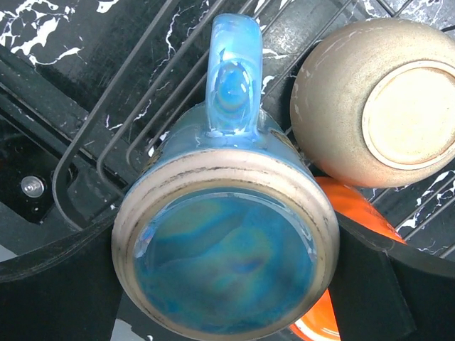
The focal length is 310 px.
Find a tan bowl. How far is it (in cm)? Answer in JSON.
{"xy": [386, 94], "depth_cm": 15.9}
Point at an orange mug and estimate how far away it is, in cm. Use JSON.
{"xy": [315, 327], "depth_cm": 17.4}
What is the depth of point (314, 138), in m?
0.191
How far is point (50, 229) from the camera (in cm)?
28.8
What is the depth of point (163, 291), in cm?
10.9
